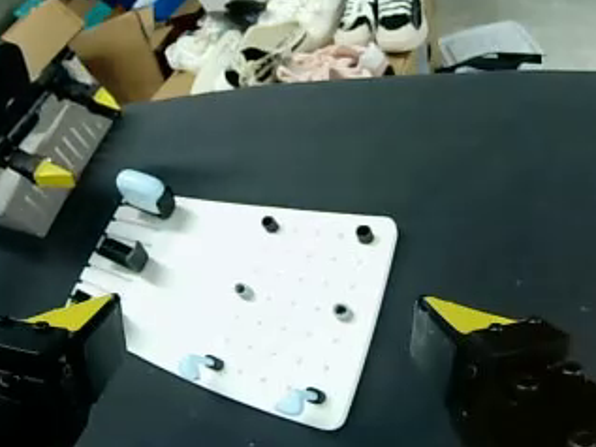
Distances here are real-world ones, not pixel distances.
distance between the point at column 474, row 278 and the point at column 79, row 361 - 247 mm.
Distance (the point at column 296, row 295, the point at column 93, row 21) - 3153 mm.
distance camera to the point at column 324, row 301 - 278 mm.
